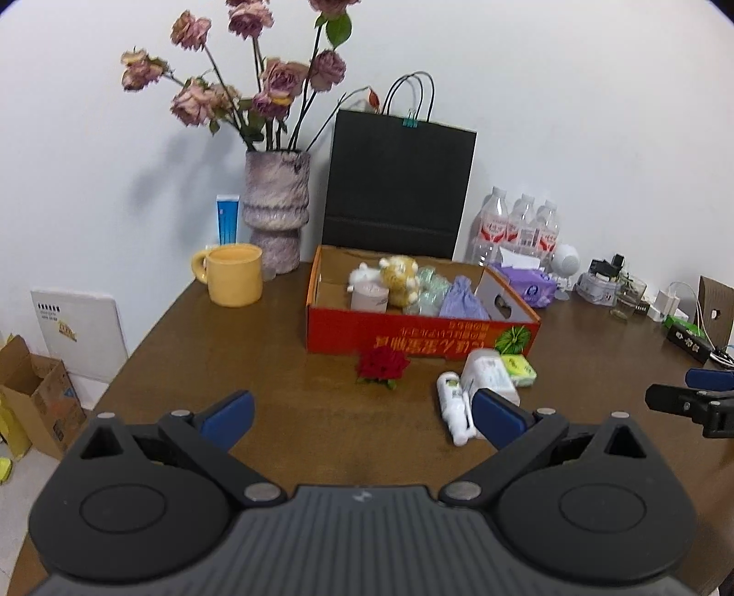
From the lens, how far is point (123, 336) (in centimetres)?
83.8

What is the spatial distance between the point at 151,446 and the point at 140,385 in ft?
1.086

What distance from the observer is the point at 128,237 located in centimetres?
70.8

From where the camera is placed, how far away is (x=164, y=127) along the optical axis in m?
0.598

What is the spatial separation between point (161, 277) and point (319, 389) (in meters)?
0.624

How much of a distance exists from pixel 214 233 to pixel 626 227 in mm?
1102

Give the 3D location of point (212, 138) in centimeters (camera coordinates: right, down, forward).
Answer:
(-32.8, -36.7, 62.5)

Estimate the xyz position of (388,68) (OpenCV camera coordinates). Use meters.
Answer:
(0.050, -0.494, 0.579)

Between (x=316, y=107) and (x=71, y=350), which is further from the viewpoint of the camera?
(x=71, y=350)

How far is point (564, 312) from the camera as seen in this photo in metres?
0.682

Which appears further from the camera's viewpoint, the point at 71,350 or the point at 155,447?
the point at 71,350

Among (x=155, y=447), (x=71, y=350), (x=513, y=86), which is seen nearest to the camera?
(x=155, y=447)

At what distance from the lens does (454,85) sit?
600 mm

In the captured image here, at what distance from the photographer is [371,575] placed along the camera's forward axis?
39 millimetres

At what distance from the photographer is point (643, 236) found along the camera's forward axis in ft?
2.518

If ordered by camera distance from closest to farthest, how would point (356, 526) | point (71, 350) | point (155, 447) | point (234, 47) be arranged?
point (356, 526)
point (155, 447)
point (234, 47)
point (71, 350)

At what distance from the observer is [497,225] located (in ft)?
2.276

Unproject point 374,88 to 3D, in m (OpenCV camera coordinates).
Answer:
(0.021, -0.451, 0.600)

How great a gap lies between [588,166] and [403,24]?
560mm

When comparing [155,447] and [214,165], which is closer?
[155,447]

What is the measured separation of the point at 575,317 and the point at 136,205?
1.061 m

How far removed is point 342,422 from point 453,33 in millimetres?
764

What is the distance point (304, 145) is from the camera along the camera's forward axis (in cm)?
64.9
